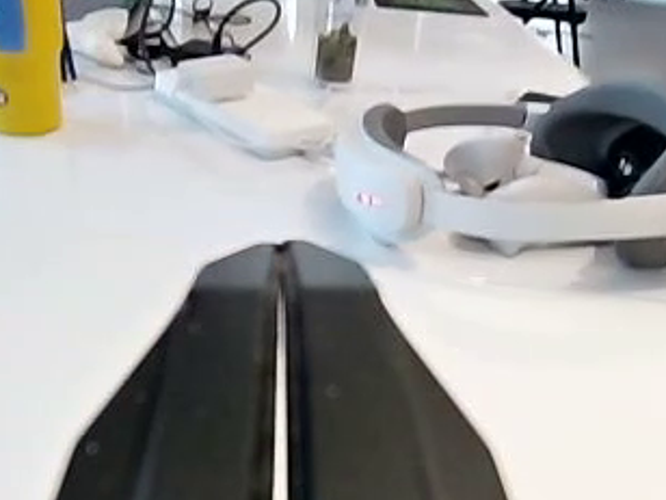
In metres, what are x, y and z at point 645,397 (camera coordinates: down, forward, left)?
(0.077, 0.367, -0.163)

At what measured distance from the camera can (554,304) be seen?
439 millimetres

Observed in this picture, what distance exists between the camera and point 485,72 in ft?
3.261

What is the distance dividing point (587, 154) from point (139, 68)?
1.785 ft

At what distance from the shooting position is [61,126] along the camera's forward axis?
24.28 inches

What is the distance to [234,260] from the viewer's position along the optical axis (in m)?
0.088

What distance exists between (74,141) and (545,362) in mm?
444

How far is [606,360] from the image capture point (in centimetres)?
39.3

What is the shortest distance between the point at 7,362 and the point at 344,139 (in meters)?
0.277

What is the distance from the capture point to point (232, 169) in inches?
22.59

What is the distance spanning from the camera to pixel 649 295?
0.462 meters

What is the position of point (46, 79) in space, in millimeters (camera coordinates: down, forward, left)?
(-158, 579, 264)

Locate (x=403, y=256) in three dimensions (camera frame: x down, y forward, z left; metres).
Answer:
(0.004, 0.471, -0.049)

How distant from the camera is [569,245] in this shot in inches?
20.33

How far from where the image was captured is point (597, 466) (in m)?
0.318

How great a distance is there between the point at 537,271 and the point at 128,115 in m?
0.435

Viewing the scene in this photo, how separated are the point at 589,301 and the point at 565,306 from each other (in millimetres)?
20
